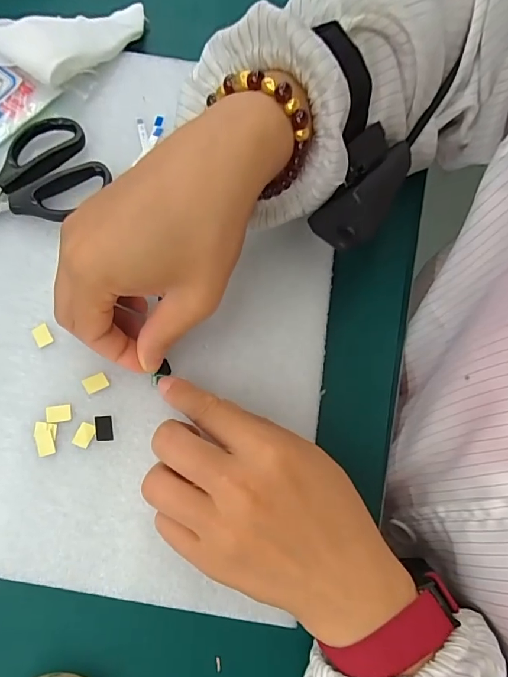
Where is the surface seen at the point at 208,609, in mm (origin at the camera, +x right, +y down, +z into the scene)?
(-25, 149, 206)

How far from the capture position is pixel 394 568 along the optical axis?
0.200m

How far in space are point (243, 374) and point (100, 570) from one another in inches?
5.62

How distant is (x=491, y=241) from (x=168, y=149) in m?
0.174

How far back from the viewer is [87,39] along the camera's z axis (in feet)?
1.088

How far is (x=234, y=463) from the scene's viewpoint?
0.191m

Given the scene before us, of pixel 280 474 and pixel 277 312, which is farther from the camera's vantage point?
pixel 277 312

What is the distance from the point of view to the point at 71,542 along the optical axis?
8.14 inches

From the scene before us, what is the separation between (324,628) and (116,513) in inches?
4.81

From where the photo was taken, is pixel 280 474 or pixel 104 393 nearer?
pixel 280 474

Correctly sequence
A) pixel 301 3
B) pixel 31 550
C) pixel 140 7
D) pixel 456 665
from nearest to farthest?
pixel 456 665, pixel 31 550, pixel 301 3, pixel 140 7

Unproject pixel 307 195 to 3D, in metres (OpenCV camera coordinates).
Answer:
(0.025, -0.073, 0.249)

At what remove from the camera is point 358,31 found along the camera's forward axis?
24.7 cm

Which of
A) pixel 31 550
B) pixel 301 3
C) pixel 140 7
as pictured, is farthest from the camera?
pixel 140 7

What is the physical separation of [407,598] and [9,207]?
32.3cm

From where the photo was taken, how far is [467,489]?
0.718ft

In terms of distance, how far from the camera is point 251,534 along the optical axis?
0.176 metres

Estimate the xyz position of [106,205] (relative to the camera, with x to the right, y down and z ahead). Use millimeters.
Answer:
(-67, -57, 190)

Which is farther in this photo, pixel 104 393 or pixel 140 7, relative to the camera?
pixel 140 7

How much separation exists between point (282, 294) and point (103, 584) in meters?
0.207

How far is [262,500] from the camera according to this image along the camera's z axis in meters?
0.181

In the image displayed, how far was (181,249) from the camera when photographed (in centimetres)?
19.3

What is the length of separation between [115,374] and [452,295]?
0.207 m
